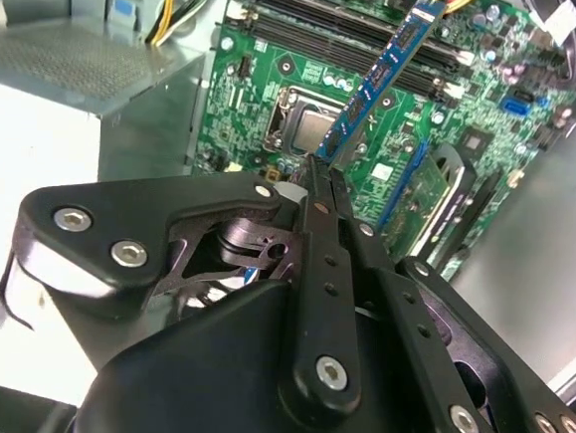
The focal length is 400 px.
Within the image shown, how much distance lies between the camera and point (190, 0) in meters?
0.247

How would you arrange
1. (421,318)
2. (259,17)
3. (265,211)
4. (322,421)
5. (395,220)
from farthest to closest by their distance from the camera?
(395,220), (259,17), (265,211), (421,318), (322,421)

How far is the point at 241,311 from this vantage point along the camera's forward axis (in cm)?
7.9

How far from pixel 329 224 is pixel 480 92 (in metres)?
0.207

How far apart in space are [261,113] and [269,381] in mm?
249

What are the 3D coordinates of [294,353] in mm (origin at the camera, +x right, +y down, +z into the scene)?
(1, 23, 67)

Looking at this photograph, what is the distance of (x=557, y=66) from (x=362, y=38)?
127 mm

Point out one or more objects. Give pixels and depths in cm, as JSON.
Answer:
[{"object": "green motherboard", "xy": [272, 102], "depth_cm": 28.7}, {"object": "ram", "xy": [387, 66], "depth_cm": 16.6}]

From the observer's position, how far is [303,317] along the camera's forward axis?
0.246 feet

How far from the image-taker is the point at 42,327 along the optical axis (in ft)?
0.249

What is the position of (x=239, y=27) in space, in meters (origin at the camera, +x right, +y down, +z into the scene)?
(-0.033, -0.127, 0.260)

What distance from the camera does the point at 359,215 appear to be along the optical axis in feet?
1.080

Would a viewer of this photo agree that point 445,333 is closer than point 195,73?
Yes

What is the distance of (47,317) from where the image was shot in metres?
0.073

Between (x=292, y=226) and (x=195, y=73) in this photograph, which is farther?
(x=195, y=73)

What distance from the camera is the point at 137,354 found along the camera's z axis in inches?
2.41

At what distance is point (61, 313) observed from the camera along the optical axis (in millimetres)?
70

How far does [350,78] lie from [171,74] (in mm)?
122
